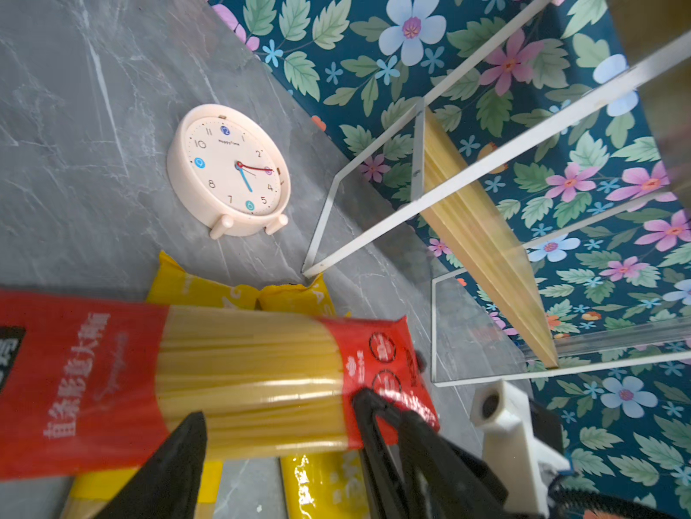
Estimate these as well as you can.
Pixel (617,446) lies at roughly 0.729 m from the camera.
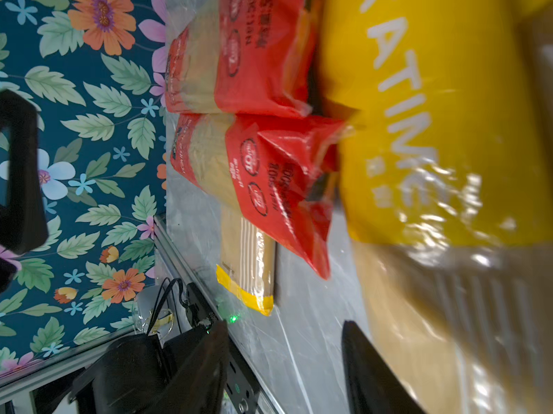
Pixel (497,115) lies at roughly 0.069 m from the camera.
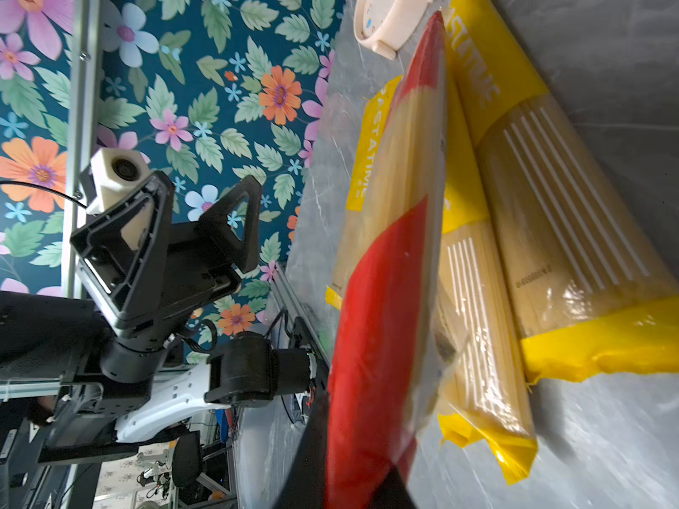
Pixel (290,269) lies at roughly 0.625 m from the camera.
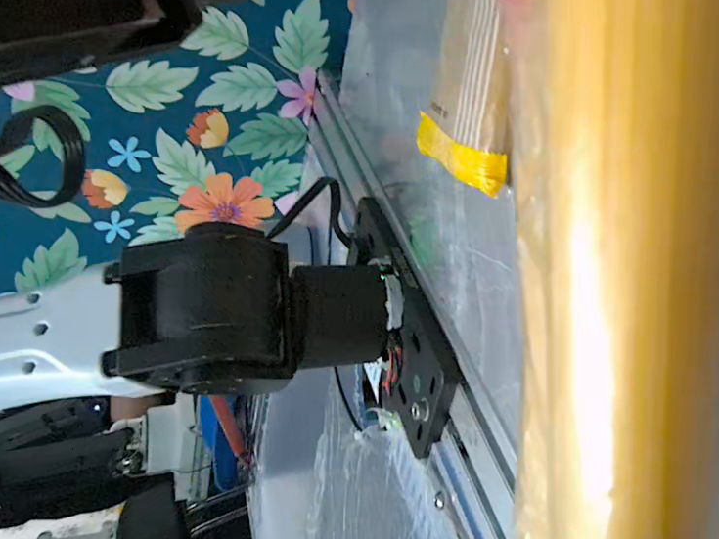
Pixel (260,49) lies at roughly 0.702 m from the camera.
